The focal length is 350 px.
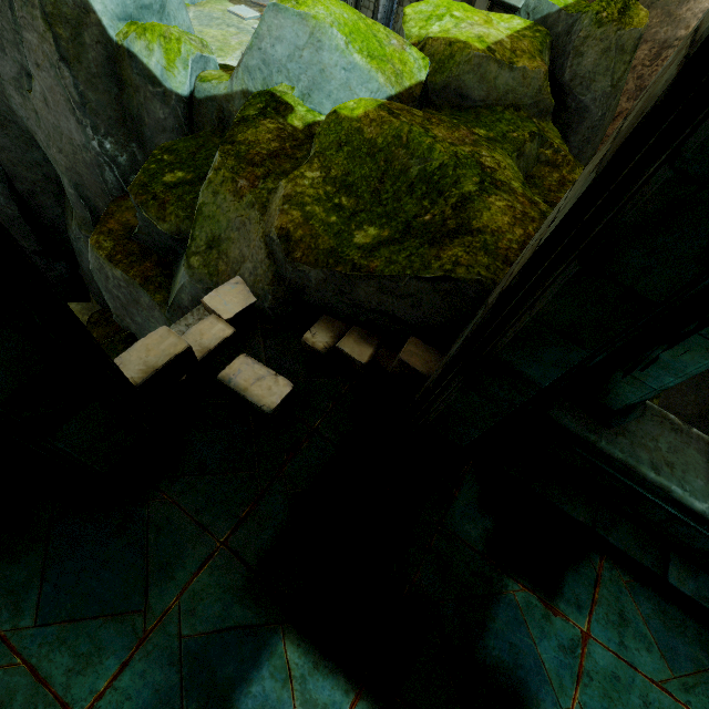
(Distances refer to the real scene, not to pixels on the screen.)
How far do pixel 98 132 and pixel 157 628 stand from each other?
616 centimetres

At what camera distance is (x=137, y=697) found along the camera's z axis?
213 centimetres

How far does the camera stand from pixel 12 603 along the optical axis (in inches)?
88.6

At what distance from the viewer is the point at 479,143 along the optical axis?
4062 millimetres

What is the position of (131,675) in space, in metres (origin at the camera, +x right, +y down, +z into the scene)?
(-1.37, 1.96, 2.17)

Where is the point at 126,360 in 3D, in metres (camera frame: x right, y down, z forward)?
(-1.75, 0.05, 2.73)

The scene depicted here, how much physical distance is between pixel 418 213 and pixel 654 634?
404 centimetres

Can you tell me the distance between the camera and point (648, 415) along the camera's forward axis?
269cm

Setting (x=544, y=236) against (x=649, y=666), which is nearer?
(x=544, y=236)

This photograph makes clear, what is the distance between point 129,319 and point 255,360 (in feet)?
11.3

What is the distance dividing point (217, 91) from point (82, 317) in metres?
8.10

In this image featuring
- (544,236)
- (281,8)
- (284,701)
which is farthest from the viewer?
(281,8)

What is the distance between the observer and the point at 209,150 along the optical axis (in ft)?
16.2

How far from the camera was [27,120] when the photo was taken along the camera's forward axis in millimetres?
5605

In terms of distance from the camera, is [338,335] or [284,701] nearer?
[284,701]

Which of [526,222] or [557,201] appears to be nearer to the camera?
[526,222]

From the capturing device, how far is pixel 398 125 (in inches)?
147

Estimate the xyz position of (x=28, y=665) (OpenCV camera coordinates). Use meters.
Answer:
(-1.95, 1.86, 2.12)

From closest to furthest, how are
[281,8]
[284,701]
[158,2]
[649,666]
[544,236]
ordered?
1. [544,236]
2. [284,701]
3. [649,666]
4. [281,8]
5. [158,2]

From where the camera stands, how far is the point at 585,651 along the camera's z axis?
265cm

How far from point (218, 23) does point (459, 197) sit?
56.0 feet

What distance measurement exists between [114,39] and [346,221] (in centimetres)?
443

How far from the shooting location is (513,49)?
5465 millimetres
